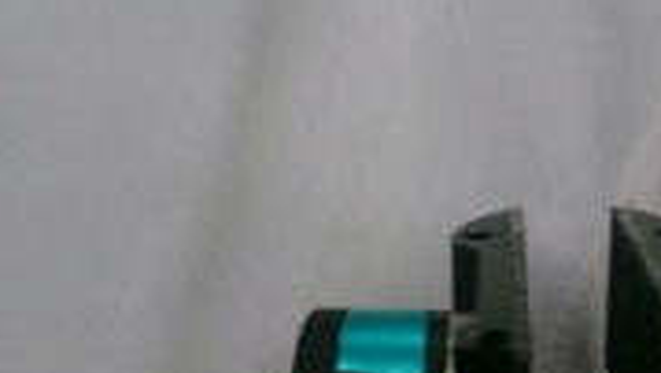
Operator: Determine the distance from the spot at pixel 411,112 to the spot at pixel 35,175.
A. 7.0 cm B. 10.0 cm C. 20.4 cm D. 14.2 cm
Robot: A
Operator: what depth is the spot at pixel 116,345 at
A. 13.2 cm B. 8.5 cm
Robot: A
Operator: How far does the spot at pixel 149,315 sit from the spot at pixel 411,348?
A. 6.6 cm B. 4.4 cm
Robot: A
Operator: What is the true 3D distance from the spot at pixel 75,134 to the spot at pixel 116,345?
A. 19.5 cm B. 39.2 cm C. 4.8 cm D. 9.7 cm
Robot: C
Operator: depth from camera for the spot at pixel 149,315
A. 6.1 cm B. 13.4 cm C. 29.2 cm
Robot: B
Operator: So how far away from us is the spot at pixel 35,175 in this picture?
A. 25.1 cm B. 15.9 cm
Robot: B
Operator: Depth comparison between the spot at pixel 171,201 and the spot at pixel 411,348: which is farther?
A. the spot at pixel 411,348 B. the spot at pixel 171,201
Robot: B
